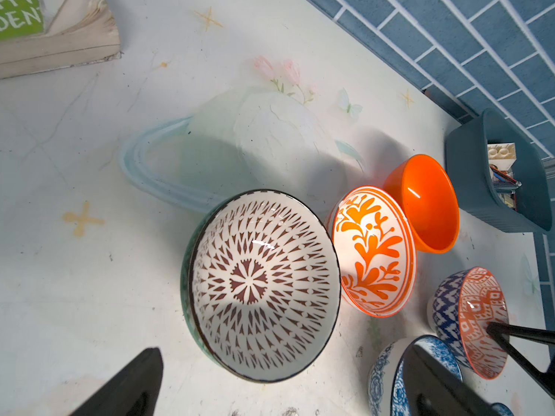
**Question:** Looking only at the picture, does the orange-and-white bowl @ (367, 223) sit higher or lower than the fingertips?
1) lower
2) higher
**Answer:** 2) higher

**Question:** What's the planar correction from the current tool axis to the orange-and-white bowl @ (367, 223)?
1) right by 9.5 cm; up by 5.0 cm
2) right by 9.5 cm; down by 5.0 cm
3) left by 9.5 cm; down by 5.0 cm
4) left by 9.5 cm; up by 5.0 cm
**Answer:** 2) right by 9.5 cm; down by 5.0 cm

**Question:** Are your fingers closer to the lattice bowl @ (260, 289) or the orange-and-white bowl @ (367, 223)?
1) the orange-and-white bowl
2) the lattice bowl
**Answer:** 2) the lattice bowl

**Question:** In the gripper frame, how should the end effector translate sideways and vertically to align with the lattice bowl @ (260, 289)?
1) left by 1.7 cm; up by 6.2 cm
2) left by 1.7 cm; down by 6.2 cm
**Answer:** 2) left by 1.7 cm; down by 6.2 cm

